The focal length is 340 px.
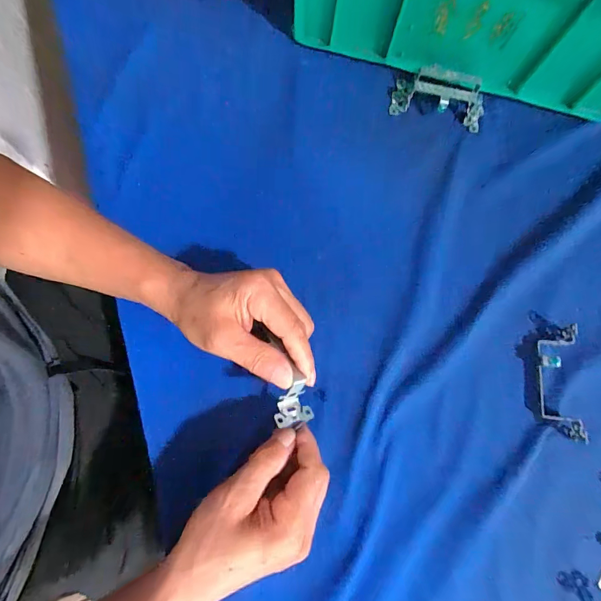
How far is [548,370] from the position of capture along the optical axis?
32.6cm

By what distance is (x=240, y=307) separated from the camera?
0.833 feet

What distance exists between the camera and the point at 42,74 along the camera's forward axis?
691mm

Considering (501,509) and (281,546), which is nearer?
(281,546)

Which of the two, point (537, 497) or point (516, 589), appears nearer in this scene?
point (516, 589)

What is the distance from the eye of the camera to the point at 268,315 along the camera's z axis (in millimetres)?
253

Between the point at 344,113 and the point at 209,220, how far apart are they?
1.725ft

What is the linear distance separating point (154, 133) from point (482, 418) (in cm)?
79.0

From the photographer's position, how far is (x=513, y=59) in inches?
14.65

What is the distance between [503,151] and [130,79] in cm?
68.7

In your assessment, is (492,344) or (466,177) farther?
(466,177)

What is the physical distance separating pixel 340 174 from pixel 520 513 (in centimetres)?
44.5

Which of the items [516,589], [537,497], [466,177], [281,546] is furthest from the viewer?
[466,177]

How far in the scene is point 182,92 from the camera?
2.127 feet

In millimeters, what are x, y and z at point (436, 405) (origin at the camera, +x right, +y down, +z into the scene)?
(125, 97, 317)

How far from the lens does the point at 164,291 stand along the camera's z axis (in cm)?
27.2

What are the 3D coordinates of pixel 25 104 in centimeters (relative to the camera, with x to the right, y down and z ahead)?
(-57.5, -41.1, 72.0)

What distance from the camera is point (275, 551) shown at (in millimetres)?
220

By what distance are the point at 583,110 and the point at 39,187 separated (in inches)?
22.59

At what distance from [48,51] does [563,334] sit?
94.2 centimetres

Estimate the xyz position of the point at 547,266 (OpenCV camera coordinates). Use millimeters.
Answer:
(256, -35, 357)

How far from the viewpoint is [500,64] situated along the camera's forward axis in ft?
1.249

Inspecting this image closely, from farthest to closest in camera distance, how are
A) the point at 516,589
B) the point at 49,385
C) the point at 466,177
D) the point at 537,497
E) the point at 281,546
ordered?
the point at 466,177, the point at 49,385, the point at 537,497, the point at 516,589, the point at 281,546
